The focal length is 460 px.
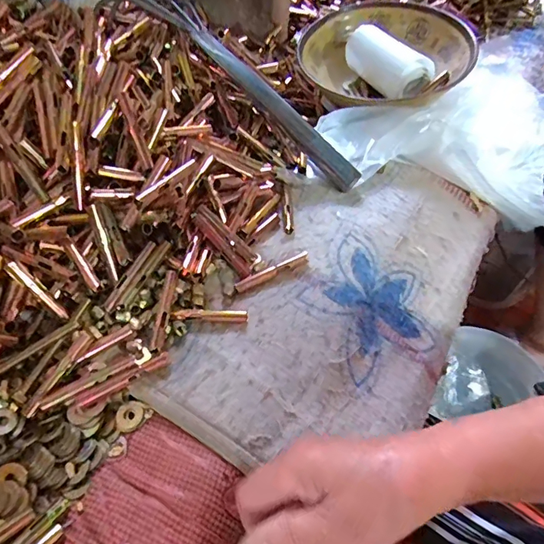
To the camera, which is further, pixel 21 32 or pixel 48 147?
pixel 21 32

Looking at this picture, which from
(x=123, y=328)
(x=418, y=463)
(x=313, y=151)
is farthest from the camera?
(x=313, y=151)

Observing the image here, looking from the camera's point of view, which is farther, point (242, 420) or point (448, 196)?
point (448, 196)

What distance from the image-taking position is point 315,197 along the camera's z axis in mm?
446

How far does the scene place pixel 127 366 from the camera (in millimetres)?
330

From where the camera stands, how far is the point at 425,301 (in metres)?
0.405

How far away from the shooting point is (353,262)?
0.395m

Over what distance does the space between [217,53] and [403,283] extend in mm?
285

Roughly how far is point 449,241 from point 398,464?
0.270 m

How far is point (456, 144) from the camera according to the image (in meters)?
0.483

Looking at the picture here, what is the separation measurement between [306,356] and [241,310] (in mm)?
65

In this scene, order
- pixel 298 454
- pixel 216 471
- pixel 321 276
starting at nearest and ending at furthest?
pixel 298 454
pixel 216 471
pixel 321 276

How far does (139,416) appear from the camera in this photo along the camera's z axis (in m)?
0.320

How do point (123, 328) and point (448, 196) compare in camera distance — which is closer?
point (123, 328)

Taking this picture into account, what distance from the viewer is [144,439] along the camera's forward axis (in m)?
0.311

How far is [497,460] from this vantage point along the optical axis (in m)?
0.236

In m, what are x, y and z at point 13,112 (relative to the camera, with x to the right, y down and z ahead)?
(-0.206, -0.127, 0.363)

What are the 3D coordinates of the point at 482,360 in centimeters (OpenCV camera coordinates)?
(34.1, 14.4, 73.9)

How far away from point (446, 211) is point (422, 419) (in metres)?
0.215

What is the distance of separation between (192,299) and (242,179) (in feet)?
0.409

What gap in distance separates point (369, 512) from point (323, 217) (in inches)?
10.29

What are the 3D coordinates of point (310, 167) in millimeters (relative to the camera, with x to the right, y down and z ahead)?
(40, -108, 474)

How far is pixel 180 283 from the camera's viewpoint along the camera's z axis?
14.73 inches
